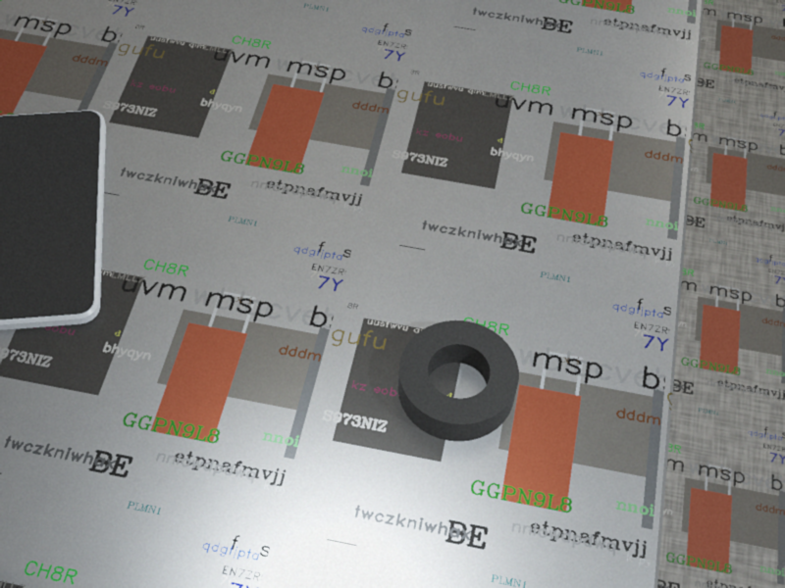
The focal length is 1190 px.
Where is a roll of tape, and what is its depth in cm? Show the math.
Pixel: (448, 410)
Opposite edges: (458, 320), (458, 441)
Size in pixels = 441 - 320 = 121 px
Actual size: about 6.4 cm
Distance = focal length * actual size / size in pixels = 1190 * 6.4 / 121 = 62.9 cm
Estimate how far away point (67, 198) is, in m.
0.676
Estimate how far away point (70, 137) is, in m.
0.701
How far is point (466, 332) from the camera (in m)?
0.620
